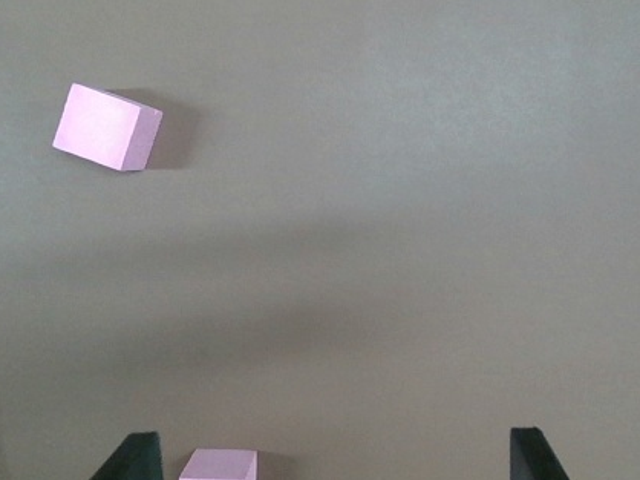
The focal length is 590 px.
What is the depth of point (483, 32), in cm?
56.2
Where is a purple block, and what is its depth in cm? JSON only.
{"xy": [106, 128], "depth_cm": 51.0}
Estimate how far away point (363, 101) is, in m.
0.568
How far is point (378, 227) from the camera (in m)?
0.582
